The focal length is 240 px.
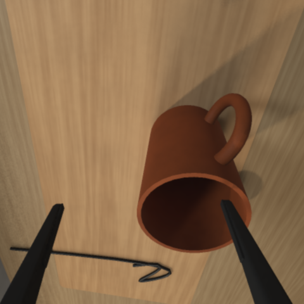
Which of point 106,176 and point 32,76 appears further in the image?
point 106,176

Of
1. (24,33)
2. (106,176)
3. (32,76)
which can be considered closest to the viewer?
(24,33)

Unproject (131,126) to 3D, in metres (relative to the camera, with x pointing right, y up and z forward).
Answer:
(-0.021, 0.027, 0.255)

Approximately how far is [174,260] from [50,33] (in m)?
0.344

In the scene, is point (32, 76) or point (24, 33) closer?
point (24, 33)

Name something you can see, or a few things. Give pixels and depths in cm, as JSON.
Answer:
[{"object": "mug", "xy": [193, 199], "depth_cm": 22.8}]

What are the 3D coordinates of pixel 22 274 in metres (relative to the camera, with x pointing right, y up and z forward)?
(-0.056, -0.053, 0.102)

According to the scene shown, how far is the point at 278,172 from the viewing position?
27.2cm

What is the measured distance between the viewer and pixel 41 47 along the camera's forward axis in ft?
0.719

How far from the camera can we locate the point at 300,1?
187 millimetres

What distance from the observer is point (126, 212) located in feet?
1.068

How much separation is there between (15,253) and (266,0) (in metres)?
0.484

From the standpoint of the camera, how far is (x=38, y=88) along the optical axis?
241 millimetres

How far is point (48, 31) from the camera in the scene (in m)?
0.211

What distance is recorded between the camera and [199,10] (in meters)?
0.195

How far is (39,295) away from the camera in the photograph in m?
0.472

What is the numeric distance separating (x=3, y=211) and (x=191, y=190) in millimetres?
285

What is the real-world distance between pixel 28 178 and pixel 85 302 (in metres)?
0.310
